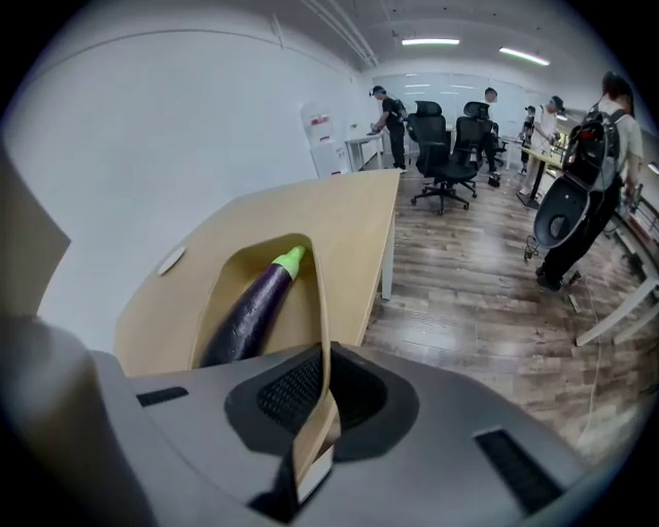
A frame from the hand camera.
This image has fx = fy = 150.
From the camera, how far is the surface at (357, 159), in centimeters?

259.4 cm

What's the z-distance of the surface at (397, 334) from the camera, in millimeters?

742 mm

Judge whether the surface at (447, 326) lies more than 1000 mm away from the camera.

nope

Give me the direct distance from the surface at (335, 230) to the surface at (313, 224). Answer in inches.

2.4 in

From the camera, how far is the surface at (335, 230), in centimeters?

28.7 cm

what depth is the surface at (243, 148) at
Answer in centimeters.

83.5 cm

